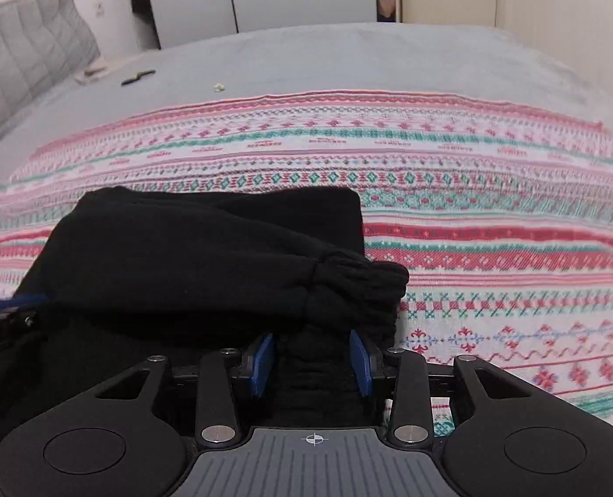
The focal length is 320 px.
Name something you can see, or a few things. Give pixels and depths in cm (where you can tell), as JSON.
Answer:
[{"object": "grey bed", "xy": [360, 56], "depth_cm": 62.7}, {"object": "padded grey headboard", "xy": [20, 56]}, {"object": "pale scrap", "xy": [219, 86], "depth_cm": 55.6}]

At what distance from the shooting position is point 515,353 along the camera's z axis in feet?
0.517

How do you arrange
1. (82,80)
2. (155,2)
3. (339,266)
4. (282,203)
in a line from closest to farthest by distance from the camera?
(339,266) → (282,203) → (82,80) → (155,2)

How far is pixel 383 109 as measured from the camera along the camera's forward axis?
39.9 centimetres

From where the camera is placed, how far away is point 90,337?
0.478 feet

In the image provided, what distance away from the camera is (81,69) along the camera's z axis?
1138 mm

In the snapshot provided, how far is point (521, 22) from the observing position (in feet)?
4.756

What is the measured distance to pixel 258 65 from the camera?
0.647 meters

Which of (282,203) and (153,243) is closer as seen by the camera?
(153,243)

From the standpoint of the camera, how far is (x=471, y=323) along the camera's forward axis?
17.8cm

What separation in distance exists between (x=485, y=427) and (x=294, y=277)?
10.2 centimetres

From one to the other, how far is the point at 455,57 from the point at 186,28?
187.6 centimetres

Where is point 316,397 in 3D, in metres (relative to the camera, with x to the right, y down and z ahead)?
(0.004, 0.058, 0.118)

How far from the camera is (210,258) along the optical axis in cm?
15.1

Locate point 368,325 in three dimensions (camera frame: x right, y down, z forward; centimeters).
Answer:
(2.6, 3.3, 13.4)

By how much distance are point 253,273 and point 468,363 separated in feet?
0.318

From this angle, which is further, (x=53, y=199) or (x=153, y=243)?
(x=53, y=199)

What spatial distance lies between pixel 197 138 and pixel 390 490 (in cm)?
42.8
